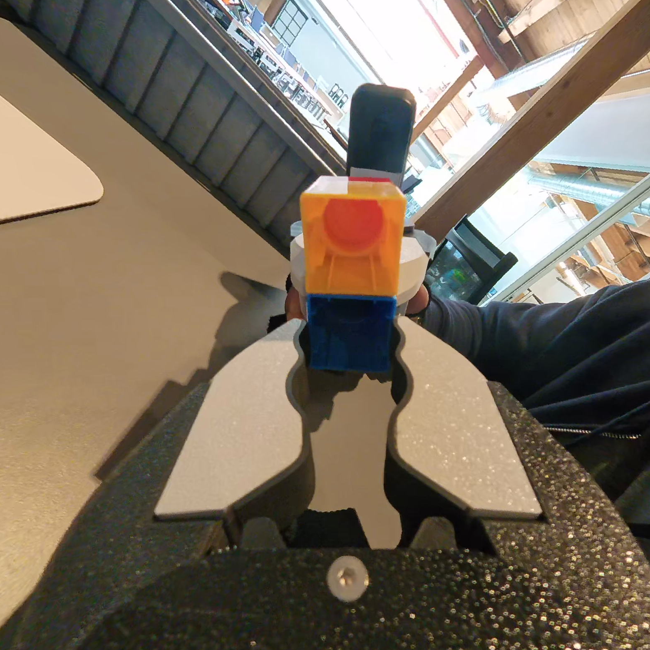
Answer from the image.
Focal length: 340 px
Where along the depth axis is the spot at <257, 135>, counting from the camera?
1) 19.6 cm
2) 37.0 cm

2)

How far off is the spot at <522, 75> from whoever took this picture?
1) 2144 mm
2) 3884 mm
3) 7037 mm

2)

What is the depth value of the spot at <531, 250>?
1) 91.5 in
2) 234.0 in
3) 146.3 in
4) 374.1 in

3)

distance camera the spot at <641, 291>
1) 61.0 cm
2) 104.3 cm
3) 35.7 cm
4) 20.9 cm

3)

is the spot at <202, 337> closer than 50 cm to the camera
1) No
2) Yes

2)

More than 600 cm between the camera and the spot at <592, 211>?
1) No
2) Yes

1)

